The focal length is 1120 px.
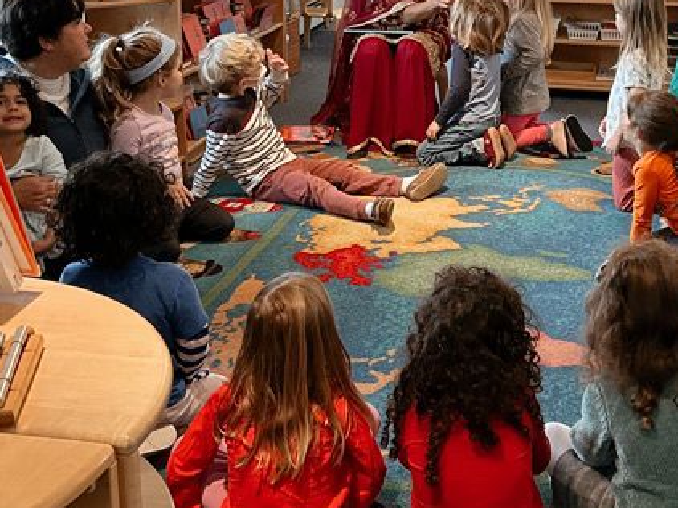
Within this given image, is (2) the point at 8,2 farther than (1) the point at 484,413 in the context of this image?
Yes

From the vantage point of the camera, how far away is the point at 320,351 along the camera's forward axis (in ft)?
7.45

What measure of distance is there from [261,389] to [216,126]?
229 centimetres

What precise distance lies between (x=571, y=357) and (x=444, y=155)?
1951 millimetres

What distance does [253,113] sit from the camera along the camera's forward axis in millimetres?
4400

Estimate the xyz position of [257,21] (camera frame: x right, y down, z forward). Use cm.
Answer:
(-44, -125, 604)

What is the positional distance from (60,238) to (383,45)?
2.65 meters

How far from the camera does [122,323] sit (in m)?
1.67

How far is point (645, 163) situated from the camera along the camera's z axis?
3458 mm

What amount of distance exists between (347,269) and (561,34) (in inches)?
112

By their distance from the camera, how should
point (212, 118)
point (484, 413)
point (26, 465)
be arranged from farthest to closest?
1. point (212, 118)
2. point (484, 413)
3. point (26, 465)

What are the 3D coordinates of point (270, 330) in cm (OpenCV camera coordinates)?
(-13, 14, 223)

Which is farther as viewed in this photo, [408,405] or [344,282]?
[344,282]

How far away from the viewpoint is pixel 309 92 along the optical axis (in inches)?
252

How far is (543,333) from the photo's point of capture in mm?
3322

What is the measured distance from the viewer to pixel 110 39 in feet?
12.2

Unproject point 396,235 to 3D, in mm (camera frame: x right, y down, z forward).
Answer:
(210, -69, 4115)

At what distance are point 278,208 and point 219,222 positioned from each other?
397 millimetres

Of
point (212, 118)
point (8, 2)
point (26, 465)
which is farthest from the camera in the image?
point (212, 118)

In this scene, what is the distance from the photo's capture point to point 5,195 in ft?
5.31

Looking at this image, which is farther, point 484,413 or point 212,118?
point 212,118

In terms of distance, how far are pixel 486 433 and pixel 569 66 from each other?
14.6 feet

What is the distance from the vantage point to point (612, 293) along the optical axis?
2.06 metres
